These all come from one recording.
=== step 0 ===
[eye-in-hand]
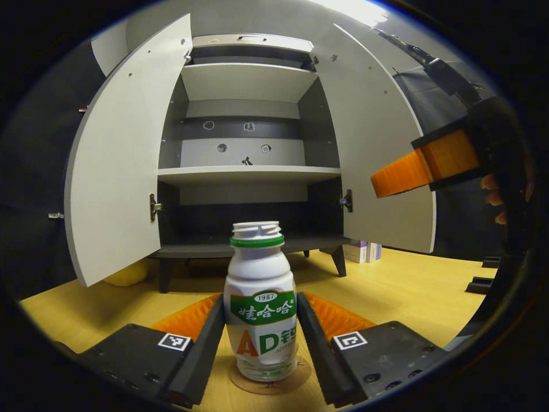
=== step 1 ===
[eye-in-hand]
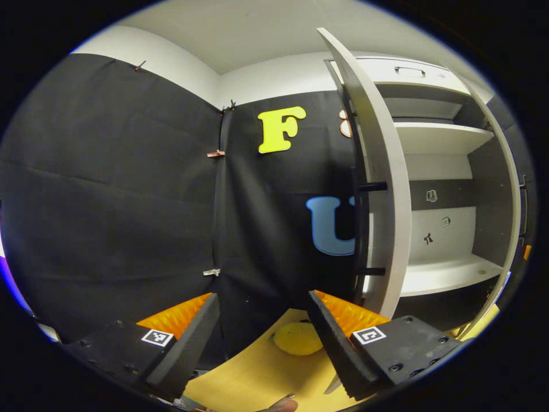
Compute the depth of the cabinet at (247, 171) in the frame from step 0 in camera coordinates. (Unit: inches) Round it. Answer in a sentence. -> The cabinet at (247, 171) in the frame from step 0 sits about 16 in away.
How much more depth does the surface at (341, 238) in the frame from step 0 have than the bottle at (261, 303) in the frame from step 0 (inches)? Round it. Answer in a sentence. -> The gap is 14 in.
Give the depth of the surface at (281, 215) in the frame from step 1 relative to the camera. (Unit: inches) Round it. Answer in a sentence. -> It's about 40 in away.
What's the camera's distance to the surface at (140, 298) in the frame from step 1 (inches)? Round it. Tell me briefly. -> 18 in or so.
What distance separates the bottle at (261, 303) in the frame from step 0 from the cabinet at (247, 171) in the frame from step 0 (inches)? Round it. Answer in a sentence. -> I'd say 14 in.
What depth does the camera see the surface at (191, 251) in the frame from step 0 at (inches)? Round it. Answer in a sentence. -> The camera is 14 in from the surface at (191, 251) in the frame from step 0.
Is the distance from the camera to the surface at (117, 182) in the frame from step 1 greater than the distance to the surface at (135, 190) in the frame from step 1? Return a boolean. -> False
